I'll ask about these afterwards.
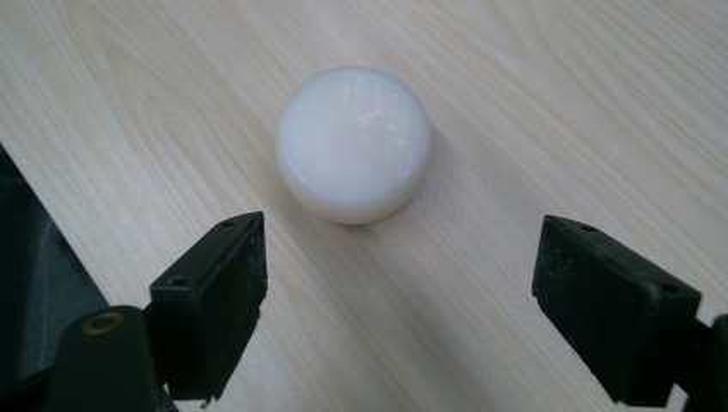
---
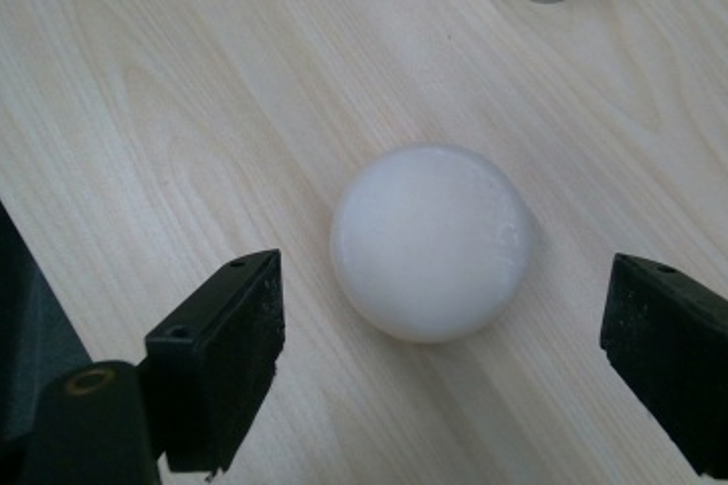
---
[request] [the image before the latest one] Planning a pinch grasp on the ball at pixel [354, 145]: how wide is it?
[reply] 6.3 centimeters
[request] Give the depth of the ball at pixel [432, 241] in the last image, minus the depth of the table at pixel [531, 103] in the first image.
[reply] -5.6 centimeters
